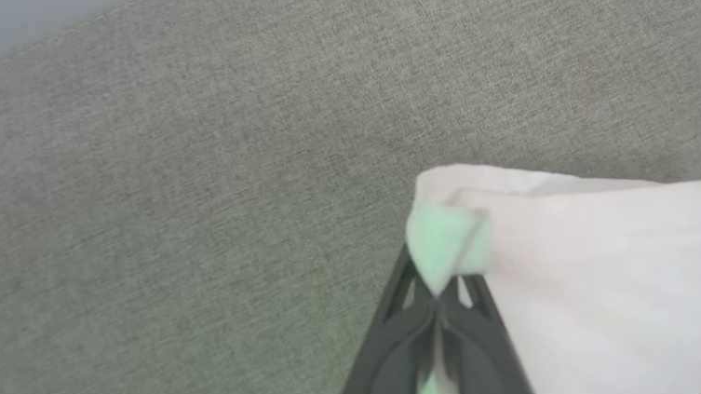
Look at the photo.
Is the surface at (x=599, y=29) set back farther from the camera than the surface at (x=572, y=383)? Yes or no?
yes

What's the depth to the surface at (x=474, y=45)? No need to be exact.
156 mm

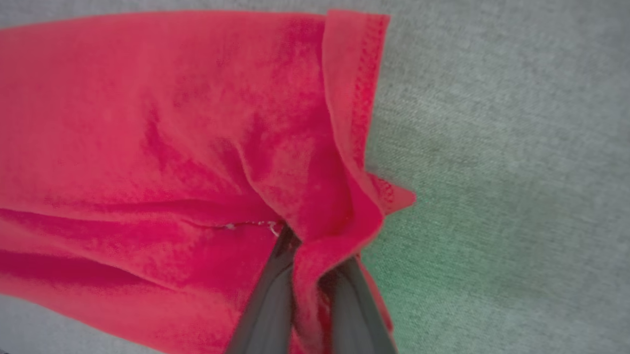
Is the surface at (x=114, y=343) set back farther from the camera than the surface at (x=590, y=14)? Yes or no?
yes

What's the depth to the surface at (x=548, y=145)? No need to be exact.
96 mm

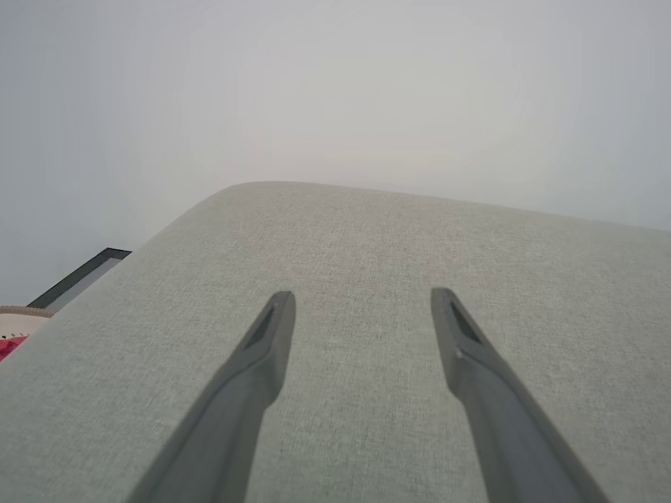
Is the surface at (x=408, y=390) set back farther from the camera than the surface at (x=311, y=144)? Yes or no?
no

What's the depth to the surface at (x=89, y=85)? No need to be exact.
733 mm

